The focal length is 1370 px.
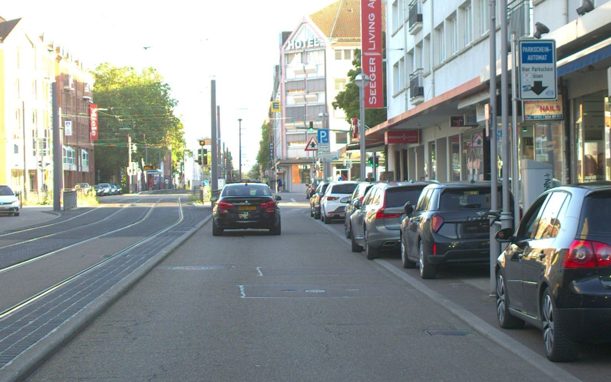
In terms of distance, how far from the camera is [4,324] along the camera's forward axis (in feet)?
45.7

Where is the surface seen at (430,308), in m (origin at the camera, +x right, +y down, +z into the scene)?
(1.51, 1.41, 16.61)

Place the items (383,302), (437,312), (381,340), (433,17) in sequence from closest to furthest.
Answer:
(381,340) < (437,312) < (383,302) < (433,17)

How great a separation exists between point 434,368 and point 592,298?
1.46 metres

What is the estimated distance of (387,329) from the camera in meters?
14.3

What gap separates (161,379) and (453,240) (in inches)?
401

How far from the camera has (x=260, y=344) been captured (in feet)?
42.4

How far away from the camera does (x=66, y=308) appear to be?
50.9ft

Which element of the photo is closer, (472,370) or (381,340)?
(472,370)

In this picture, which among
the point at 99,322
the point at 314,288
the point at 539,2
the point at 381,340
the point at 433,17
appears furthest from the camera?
the point at 433,17

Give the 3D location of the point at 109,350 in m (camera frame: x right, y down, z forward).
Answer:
(-1.79, 1.44, 12.43)

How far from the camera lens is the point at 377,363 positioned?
38.0 ft

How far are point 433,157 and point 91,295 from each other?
3903 centimetres

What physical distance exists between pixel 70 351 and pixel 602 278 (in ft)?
15.5

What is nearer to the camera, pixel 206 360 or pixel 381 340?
pixel 206 360

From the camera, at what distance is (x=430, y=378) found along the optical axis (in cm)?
1083

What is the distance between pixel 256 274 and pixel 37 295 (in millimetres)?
5566

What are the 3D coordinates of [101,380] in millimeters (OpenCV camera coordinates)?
(-1573, 1448, 10542)

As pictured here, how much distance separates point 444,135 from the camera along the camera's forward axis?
5087cm

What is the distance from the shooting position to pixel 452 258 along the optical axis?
2017cm

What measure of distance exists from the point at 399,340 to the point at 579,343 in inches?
109

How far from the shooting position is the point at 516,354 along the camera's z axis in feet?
40.2

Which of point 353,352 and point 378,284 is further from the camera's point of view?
point 378,284
